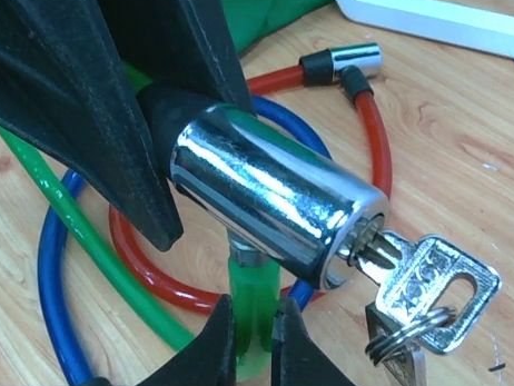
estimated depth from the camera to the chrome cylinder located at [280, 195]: 8.3 cm
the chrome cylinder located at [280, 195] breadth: 2.0 cm
